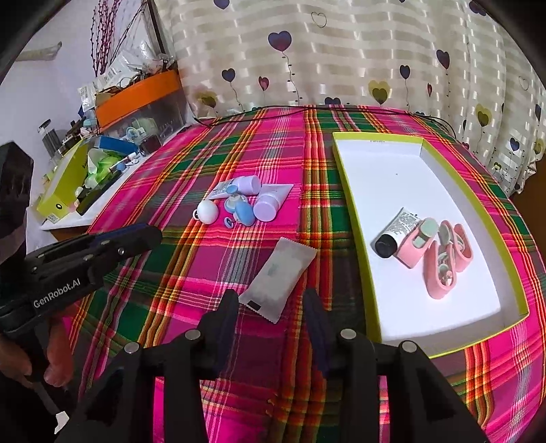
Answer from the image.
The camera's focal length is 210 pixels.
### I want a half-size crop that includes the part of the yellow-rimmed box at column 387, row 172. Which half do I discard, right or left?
left

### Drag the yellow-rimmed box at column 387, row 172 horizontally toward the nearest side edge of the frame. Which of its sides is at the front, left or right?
right

